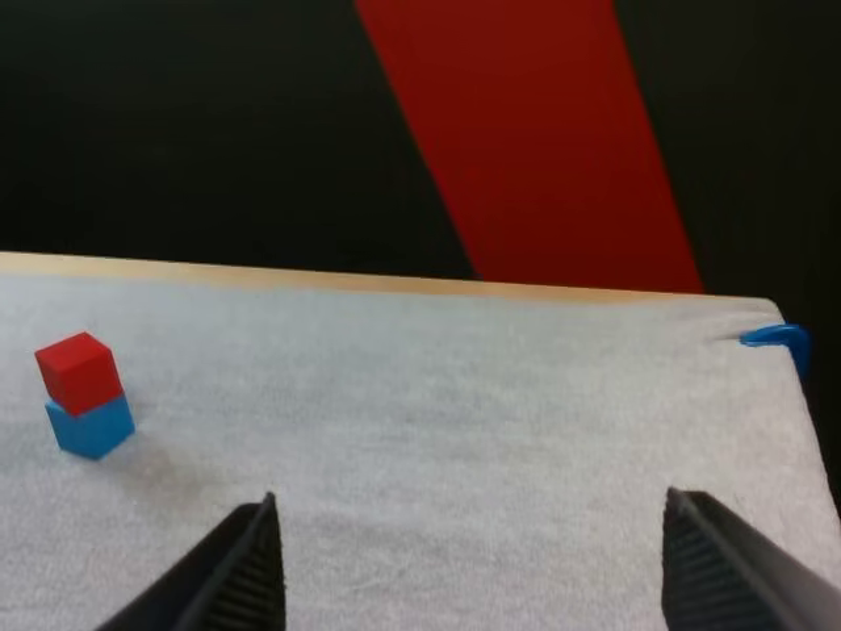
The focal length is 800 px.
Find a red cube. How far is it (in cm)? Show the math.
Pixel: (76, 367)
Opposite edges: (65, 339), (94, 406)
Size in the image = √((94 − 65)² + (406 − 339)²) = 73 px
True size ≈ 5.2 cm
Distance from the camera = focal length × true size ÷ size in the image = 800 × 5.2 ÷ 73 = 57.0 cm
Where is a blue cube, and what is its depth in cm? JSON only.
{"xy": [88, 434], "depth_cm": 57.7}
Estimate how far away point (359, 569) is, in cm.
48.9
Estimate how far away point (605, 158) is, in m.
0.984
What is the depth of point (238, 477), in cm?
56.2
